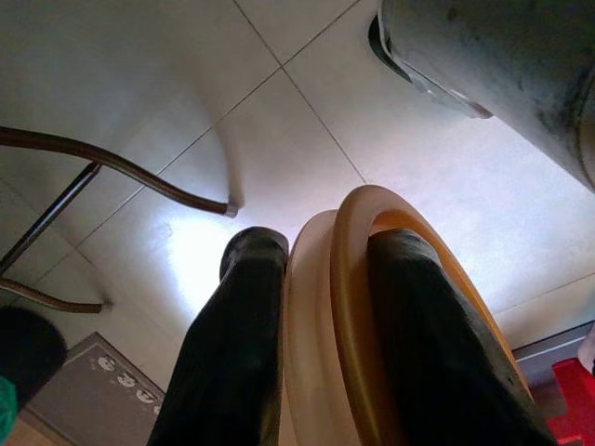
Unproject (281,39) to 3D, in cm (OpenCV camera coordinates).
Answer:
(-2.6, -25.8, 52.2)

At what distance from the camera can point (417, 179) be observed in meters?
0.60

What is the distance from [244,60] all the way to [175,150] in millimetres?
185

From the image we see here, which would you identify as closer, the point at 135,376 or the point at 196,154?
the point at 196,154

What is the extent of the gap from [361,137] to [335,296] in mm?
533

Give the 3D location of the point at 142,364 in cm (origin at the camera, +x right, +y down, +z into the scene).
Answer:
(-36.6, 32.8, 87.2)

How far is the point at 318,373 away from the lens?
2.97 inches

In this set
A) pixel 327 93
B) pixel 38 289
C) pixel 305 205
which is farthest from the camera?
pixel 38 289

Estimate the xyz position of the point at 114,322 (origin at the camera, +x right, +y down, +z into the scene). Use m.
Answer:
(-0.407, 0.218, 0.824)

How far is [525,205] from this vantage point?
611mm

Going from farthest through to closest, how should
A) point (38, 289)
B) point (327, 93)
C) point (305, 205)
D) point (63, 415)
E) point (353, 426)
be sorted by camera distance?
point (63, 415)
point (38, 289)
point (305, 205)
point (327, 93)
point (353, 426)

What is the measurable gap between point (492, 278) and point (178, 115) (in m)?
0.61

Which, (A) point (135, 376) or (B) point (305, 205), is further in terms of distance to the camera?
(A) point (135, 376)

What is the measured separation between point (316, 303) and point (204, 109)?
0.56m

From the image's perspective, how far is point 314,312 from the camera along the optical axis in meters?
0.08

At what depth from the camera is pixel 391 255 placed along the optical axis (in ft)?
0.27

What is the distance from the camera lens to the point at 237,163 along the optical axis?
615mm

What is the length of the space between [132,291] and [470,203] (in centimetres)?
67.0

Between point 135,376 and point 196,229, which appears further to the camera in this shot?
point 135,376

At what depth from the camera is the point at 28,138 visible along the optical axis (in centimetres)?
42.6

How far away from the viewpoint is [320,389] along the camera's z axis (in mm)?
74

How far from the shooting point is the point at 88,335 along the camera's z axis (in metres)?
0.85

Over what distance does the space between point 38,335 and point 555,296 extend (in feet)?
3.48
